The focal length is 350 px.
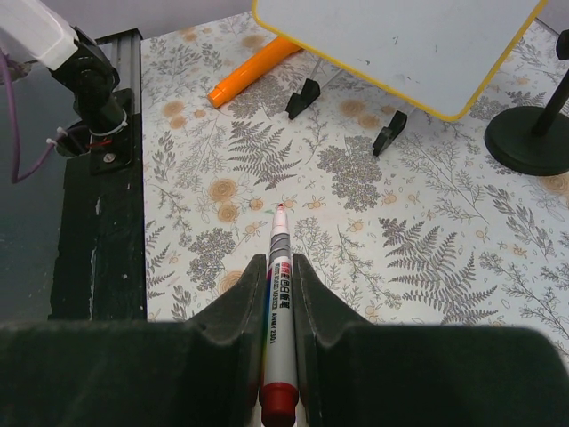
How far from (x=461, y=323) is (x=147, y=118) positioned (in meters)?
0.557

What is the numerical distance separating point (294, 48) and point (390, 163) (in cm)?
29.7

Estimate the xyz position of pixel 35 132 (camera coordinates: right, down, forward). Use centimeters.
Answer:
(-44.8, -15.2, 62.0)

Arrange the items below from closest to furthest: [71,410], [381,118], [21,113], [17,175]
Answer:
[71,410]
[381,118]
[17,175]
[21,113]

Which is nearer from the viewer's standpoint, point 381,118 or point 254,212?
point 254,212

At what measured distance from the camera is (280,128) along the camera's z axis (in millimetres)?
539

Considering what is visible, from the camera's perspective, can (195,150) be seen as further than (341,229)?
Yes

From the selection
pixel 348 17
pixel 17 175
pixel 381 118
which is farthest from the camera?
pixel 17 175

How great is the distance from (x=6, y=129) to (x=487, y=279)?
0.810 metres

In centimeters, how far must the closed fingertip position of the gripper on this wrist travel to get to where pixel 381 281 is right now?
26.8

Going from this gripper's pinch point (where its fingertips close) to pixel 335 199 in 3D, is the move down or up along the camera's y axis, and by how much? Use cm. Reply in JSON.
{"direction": "up", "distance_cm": 4.2}

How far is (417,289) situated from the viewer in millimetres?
378

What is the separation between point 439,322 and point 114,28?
83.5 centimetres

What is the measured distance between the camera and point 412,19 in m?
0.387

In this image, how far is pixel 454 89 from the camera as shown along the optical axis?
0.396 metres

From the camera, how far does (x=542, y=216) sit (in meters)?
0.403

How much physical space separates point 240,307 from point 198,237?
14.80 inches

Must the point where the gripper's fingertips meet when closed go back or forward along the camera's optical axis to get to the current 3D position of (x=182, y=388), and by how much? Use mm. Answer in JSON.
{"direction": "back", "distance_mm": 112}

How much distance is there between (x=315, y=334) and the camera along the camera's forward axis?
0.068 m

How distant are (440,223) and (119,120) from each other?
507 millimetres

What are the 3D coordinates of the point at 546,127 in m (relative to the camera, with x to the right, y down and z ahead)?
(0.327, -0.112, 0.432)

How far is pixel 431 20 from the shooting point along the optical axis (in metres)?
0.379

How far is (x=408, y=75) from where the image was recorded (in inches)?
16.17

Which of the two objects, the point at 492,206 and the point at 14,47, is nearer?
the point at 492,206

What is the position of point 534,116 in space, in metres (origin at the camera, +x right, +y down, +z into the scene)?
(0.335, -0.136, 0.463)

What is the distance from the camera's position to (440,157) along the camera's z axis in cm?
47.0

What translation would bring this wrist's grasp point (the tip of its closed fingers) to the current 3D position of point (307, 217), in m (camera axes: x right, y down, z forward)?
(0.030, -0.019, 0.296)
